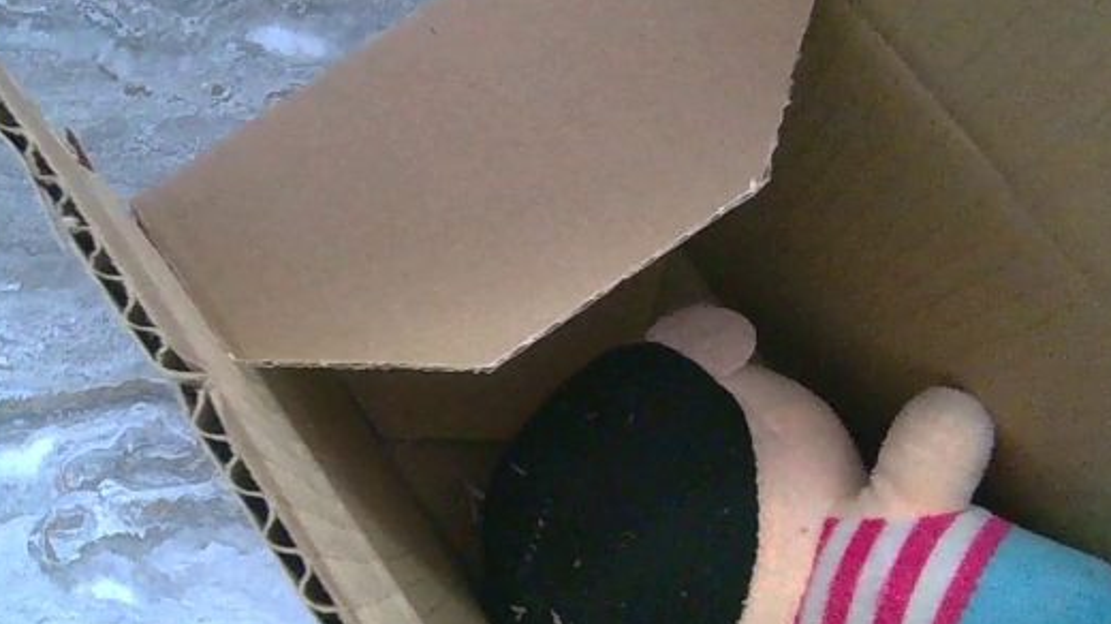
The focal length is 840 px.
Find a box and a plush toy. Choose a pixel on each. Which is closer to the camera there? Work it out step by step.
Box: pixel (900, 150), depth ≈ 16.6 cm
Plush toy: pixel (701, 556), depth ≈ 20.9 cm
Comparison: 16.6 < 20.9
Closer to the camera: box
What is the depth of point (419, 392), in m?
0.306
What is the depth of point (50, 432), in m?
0.322
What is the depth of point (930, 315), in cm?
19.1
